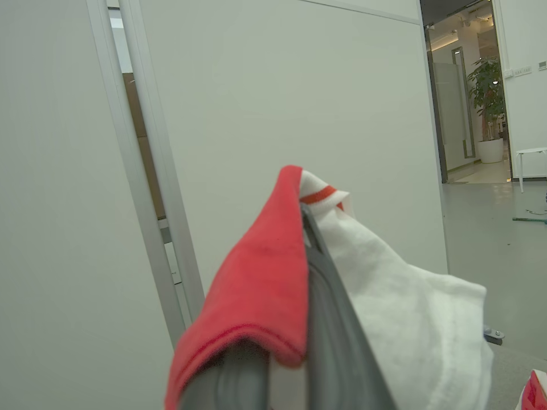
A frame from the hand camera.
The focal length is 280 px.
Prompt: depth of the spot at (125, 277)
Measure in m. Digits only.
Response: 0.528

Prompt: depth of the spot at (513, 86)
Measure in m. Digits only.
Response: 2.905

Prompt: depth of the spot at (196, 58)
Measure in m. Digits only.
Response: 0.572

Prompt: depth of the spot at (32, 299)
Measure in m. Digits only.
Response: 0.457

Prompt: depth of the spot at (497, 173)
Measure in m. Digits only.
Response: 3.703

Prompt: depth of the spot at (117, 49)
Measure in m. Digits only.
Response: 0.500

